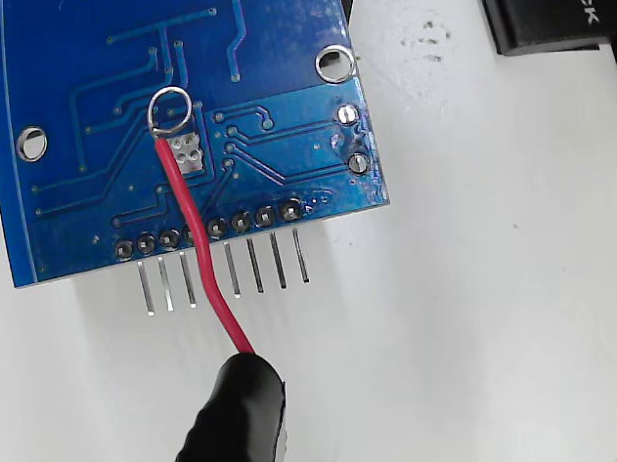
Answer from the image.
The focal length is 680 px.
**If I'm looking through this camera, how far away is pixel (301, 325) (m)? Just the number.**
0.221

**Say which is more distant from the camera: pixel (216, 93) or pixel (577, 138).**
pixel (577, 138)

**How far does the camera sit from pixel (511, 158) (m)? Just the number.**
0.220

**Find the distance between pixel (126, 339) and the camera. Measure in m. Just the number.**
0.222

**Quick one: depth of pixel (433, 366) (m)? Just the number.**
0.221

